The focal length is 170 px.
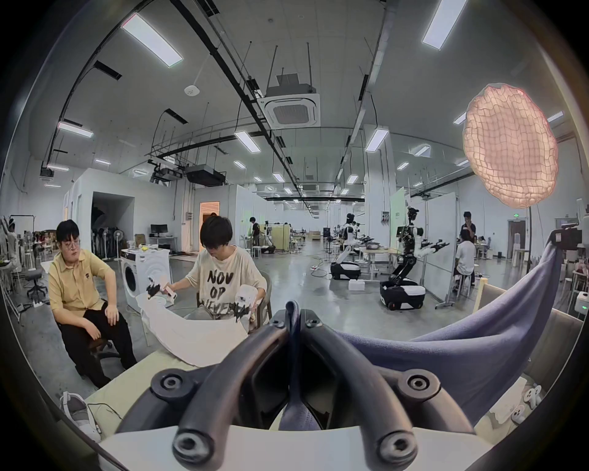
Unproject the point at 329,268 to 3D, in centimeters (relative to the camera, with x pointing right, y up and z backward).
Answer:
(99.4, -95.2, -489.8)

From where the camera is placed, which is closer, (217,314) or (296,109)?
(217,314)

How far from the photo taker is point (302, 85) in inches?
86.73

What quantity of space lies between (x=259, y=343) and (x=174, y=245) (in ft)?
26.785

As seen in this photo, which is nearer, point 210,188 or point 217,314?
point 217,314

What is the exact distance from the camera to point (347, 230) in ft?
12.765

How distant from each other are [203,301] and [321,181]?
25.285ft

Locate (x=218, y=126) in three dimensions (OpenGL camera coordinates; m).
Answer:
(-2.726, 3.918, -5.065)

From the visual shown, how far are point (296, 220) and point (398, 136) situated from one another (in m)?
5.589

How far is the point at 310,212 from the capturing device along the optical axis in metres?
7.560

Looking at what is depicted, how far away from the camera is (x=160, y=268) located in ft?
6.182

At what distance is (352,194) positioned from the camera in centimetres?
745.5

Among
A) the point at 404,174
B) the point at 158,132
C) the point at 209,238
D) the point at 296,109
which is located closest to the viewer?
the point at 209,238

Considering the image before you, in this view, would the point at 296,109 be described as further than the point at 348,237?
No

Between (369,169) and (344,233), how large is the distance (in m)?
3.126

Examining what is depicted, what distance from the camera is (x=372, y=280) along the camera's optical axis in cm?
349.3

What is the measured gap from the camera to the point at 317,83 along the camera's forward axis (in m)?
3.487

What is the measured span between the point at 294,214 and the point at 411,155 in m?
5.819

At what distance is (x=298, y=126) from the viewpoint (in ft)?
10.216

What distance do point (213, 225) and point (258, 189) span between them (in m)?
7.058

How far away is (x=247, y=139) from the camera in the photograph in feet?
12.505

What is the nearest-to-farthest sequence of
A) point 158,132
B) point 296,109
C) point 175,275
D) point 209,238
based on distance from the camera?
point 209,238 → point 296,109 → point 175,275 → point 158,132

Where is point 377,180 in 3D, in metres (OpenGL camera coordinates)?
(2.873, 1.947, -5.447)
